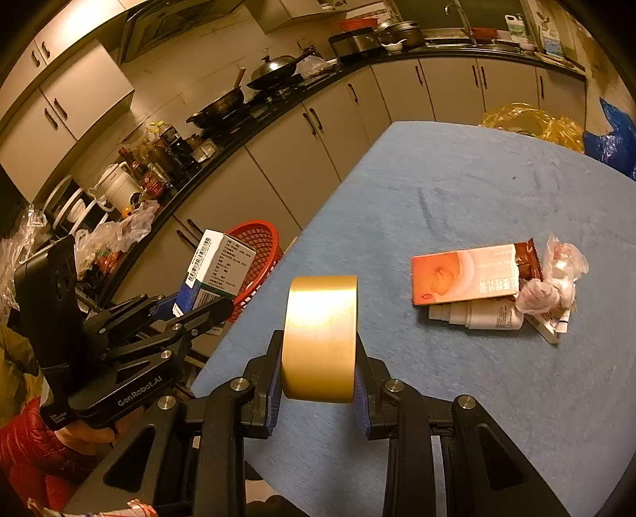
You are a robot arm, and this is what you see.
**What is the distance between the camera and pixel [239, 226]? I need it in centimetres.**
47.9 centimetres.

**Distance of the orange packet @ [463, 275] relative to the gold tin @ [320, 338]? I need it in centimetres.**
15.2 centimetres.

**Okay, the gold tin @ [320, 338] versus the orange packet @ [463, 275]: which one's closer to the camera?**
The gold tin.

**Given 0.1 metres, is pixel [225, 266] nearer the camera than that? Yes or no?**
No.

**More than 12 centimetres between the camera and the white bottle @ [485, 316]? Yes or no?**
Yes.

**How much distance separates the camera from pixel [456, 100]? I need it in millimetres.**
1019 millimetres.

